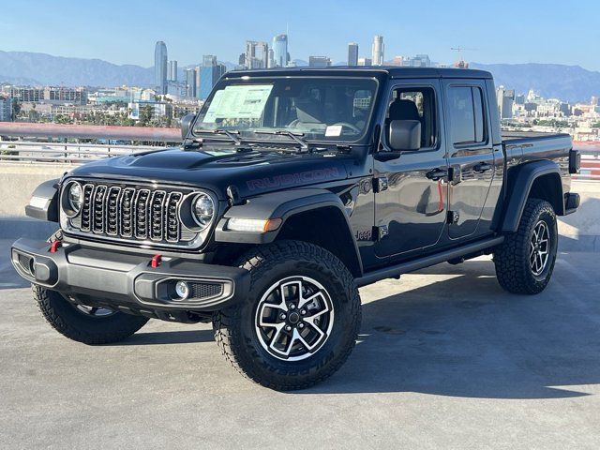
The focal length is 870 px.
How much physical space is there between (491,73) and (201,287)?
4.07 m

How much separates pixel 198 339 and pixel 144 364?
65cm

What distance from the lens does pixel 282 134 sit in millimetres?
5977

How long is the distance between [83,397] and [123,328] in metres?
1.21

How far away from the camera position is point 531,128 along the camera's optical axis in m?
9.56

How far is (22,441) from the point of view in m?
4.20

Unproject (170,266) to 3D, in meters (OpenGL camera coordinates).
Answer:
(-0.70, -0.23, -4.71)

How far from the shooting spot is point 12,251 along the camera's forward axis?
5.47m

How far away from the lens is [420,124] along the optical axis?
5.82m

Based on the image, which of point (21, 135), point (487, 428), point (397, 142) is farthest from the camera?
point (21, 135)

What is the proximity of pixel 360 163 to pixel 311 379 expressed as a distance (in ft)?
4.77

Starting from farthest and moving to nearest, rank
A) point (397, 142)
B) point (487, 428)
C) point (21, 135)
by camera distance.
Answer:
point (21, 135) → point (397, 142) → point (487, 428)

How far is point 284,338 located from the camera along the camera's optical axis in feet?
16.6

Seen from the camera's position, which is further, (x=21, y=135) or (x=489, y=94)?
(x=21, y=135)

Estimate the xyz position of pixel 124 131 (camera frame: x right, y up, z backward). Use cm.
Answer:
(-264, 140, -1304)

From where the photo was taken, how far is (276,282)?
487 centimetres

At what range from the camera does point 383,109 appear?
5883 millimetres

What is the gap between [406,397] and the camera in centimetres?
495

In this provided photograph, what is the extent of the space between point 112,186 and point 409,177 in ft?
6.80

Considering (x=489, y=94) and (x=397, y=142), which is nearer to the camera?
(x=397, y=142)

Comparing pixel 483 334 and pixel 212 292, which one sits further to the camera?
pixel 483 334

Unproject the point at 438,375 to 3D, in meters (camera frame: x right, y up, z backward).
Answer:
(0.86, -0.93, -5.37)

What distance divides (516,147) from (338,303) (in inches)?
121
